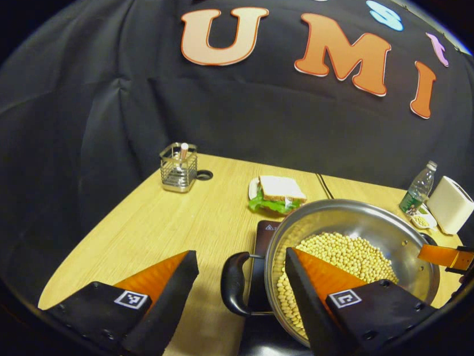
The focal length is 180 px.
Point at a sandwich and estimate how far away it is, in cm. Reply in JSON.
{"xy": [275, 194], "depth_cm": 38.7}
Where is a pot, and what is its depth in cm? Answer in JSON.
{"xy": [349, 217], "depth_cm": 24.2}
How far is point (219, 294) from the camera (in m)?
0.205
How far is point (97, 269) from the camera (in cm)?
19.1
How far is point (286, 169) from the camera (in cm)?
60.4
